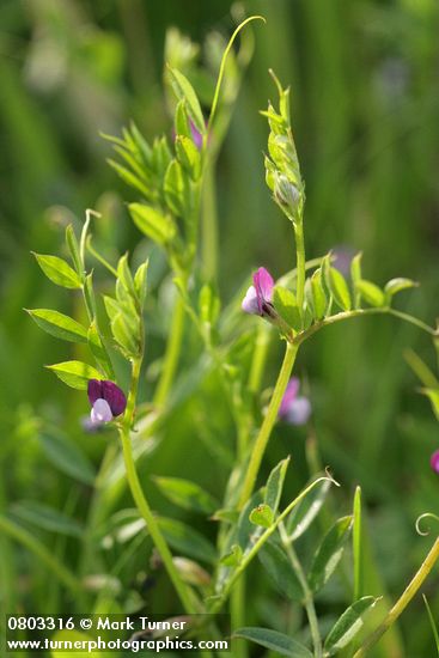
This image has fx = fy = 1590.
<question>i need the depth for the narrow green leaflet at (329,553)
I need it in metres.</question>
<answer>0.435 metres</answer>
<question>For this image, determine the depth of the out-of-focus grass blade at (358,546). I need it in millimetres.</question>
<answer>424 millimetres</answer>
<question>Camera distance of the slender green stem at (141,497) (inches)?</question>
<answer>16.5 inches</answer>
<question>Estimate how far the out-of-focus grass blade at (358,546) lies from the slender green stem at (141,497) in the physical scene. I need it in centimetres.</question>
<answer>5.9 centimetres</answer>
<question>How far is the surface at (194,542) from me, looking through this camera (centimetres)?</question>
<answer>48.3 centimetres</answer>
